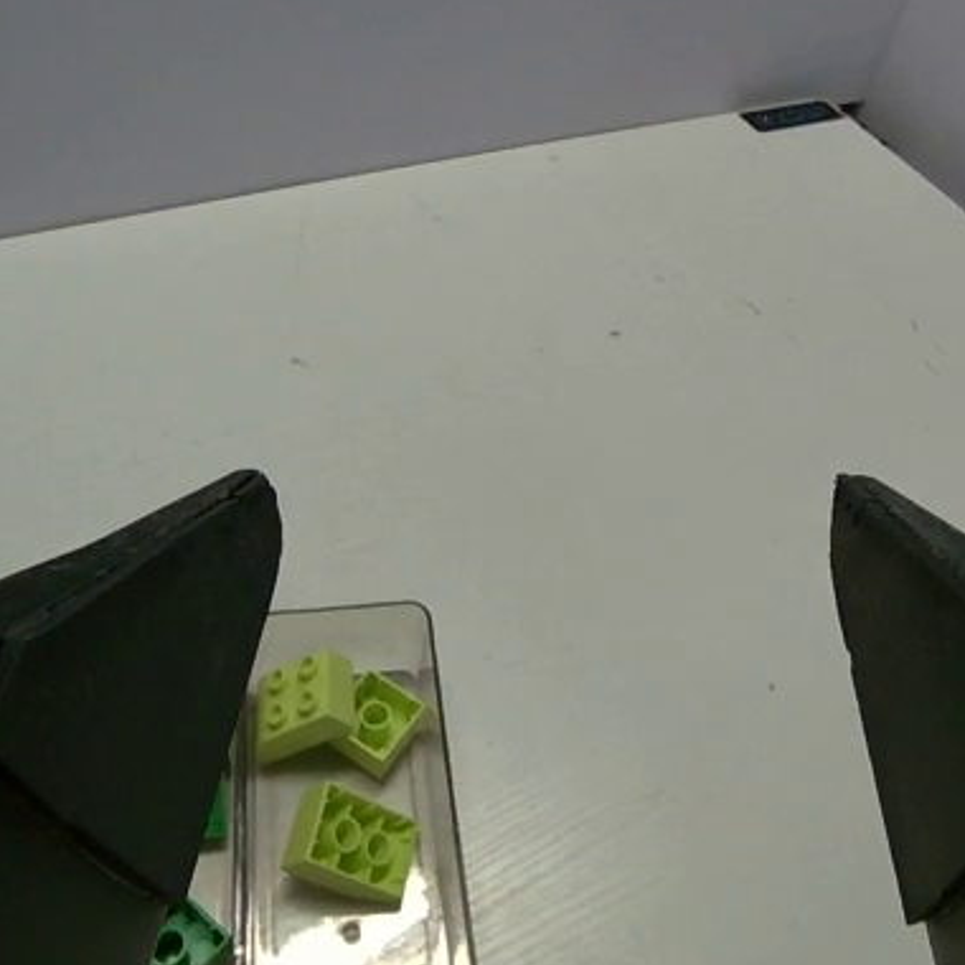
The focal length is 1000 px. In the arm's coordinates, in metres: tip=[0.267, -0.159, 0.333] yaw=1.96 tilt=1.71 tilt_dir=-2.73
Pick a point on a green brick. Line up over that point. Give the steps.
Green brick: at (346, 846)
Going straight down, the gripper lands: below the picture
Error right in the picture ≈ -0.033 m
Error up in the picture ≈ 0.067 m
Picture right, in the arm's axes = (cos(yaw), sin(yaw)) = (cos(1.96), sin(1.96)) = (-0.379, 0.925)
Picture up, in the arm's axes = (-sin(yaw), cos(yaw)) = (-0.925, -0.379)
Move = error right * picture right + error up * picture up = -0.033 * (-0.379, 0.925) + 0.067 * (-0.925, -0.379) = (-0.049, -0.056) m
Goal = tip + move = (0.267, -0.159) + (-0.049, -0.056) = (0.218, -0.215) m
Length of the move = sqrt((-0.049)^2 + (-0.056)^2) = 0.074 m
Lined up already (within 0.02 m)? 0.074 >= 0.02, so no
